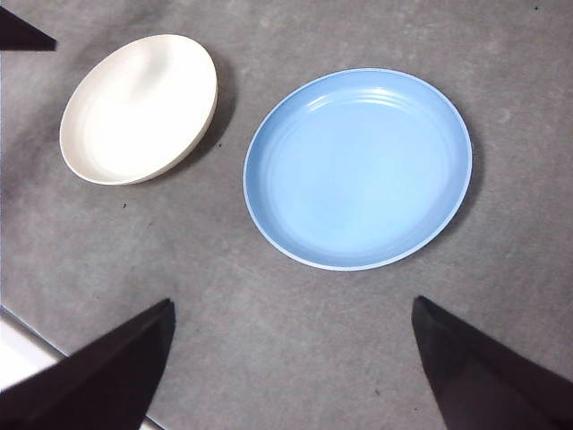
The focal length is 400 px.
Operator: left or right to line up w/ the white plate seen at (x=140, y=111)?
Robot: Left, no doubt.
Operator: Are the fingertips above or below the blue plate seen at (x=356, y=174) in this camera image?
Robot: The fingertips appear below the blue plate seen at (x=356, y=174) in the camera image.
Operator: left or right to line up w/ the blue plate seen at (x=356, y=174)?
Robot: Right, no doubt.
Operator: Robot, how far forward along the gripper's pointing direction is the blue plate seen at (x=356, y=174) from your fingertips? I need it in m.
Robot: 0.257 meters from the fingertips.
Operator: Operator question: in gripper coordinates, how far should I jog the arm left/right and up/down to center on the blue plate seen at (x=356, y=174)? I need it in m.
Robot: It's 0.058 meters right and 0.029 meters down in the gripper's frame.
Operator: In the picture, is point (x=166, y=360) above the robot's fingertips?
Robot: No.
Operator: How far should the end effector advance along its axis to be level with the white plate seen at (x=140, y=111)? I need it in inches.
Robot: 15.4 inches ahead.
